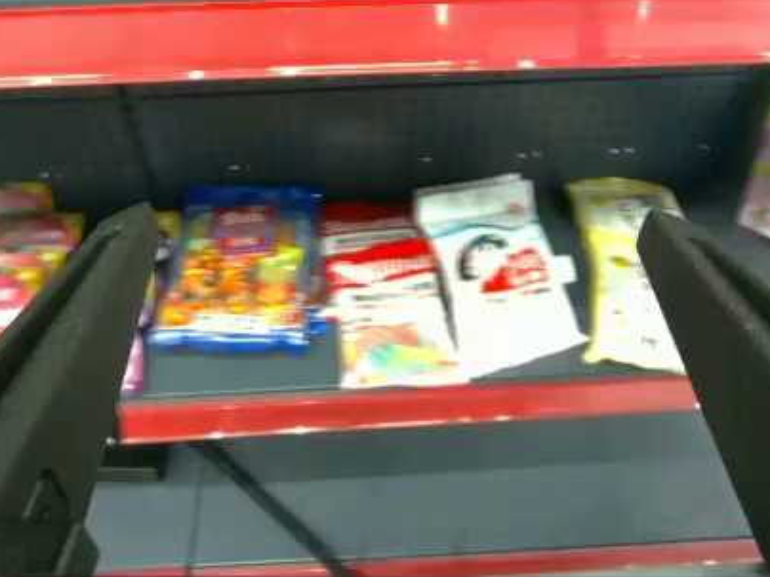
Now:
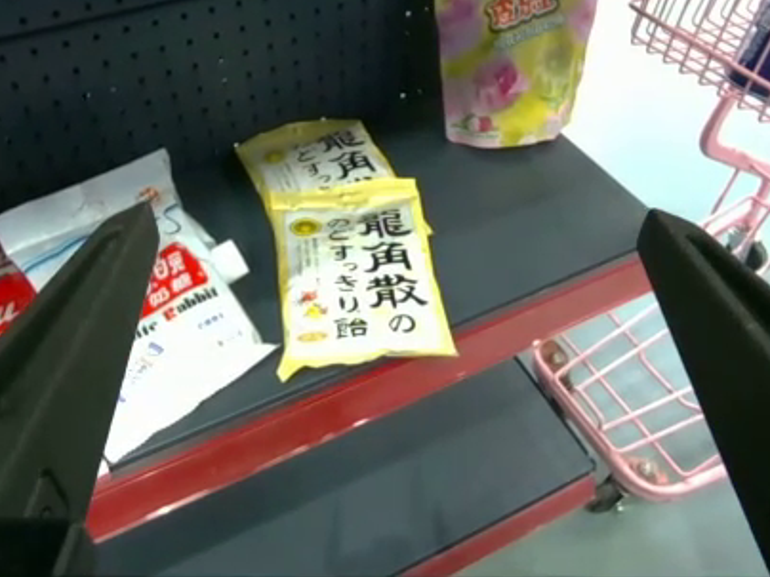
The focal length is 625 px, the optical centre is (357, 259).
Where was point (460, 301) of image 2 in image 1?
hidden
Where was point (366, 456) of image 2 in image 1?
[574, 450]
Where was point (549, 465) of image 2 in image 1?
[735, 515]
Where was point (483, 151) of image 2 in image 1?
[768, 239]
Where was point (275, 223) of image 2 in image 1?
[594, 251]
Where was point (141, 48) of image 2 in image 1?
[539, 105]
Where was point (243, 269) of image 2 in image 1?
[572, 278]
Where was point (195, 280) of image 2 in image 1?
[543, 277]
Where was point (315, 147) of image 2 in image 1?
[632, 202]
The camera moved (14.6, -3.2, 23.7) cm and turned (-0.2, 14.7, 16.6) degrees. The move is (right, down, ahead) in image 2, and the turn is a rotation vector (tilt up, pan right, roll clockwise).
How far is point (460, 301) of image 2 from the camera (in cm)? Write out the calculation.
In image 1: hidden, so can't triangulate
Depth ≈ 50.5 cm
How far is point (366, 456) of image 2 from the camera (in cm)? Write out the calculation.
In image 1: (574, 450)
Lens distortion: small
Without the rotation = (574, 450) rotated by (0.2, -14.7, -16.6) degrees = (449, 393)
Disparity in x = 449 - 366 = 83 px
Pixels from centre = 449 - 357 = 92 px
Depth = (focal length · move right - pixels from centre · move ahead) / disparity = (625 · 14.6 - 92 · 23.7) / 83 = (9125 - 2180.4) / 83 = 6944.6 / 83 = 83.7 cm
